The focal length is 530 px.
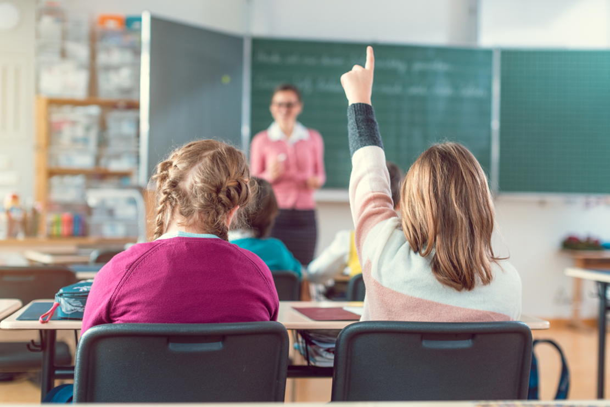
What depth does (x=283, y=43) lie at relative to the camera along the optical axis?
13.9ft

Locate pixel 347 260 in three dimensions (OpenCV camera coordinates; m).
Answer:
(0.19, 0.25, 2.36)

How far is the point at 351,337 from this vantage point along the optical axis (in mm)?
997

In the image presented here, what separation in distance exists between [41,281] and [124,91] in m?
2.48

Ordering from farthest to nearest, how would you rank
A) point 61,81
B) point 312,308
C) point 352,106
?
point 61,81
point 312,308
point 352,106

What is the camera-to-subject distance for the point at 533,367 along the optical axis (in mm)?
2055

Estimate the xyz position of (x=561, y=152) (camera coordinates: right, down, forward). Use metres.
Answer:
(2.14, -0.42, 4.44)

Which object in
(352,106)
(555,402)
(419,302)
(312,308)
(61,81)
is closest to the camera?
(555,402)

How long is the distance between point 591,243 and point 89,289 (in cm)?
435

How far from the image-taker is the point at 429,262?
1.09 meters

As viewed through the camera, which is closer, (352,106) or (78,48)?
(352,106)

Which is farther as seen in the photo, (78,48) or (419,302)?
(78,48)

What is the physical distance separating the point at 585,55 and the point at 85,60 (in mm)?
4072

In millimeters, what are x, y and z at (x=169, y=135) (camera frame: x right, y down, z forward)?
(-966, -481, 3787)

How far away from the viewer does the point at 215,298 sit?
994 millimetres

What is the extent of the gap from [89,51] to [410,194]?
375cm

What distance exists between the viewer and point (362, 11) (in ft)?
14.7

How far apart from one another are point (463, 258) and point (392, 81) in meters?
3.49

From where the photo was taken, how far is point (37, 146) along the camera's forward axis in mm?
4012

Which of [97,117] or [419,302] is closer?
[419,302]

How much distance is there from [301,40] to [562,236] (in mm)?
2831

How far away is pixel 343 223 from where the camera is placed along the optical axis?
14.6 ft

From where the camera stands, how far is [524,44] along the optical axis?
15.0ft
